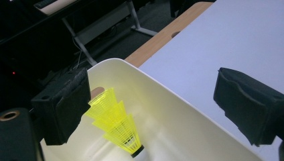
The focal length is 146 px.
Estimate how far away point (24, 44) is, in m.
1.26
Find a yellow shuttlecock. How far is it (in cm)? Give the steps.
Position in the image: (116, 124)
Edge pixels: (107, 138), (133, 119)
Size in the image = sqrt((133 - 107)**2 + (138 - 119)**2) = 32 px
True size ~ 5.3 cm
Distance from the camera = focal length * true size / size in the image = 146 * 5.3 / 32 = 24.2 cm
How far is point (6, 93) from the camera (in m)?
1.03
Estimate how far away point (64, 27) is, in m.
1.42
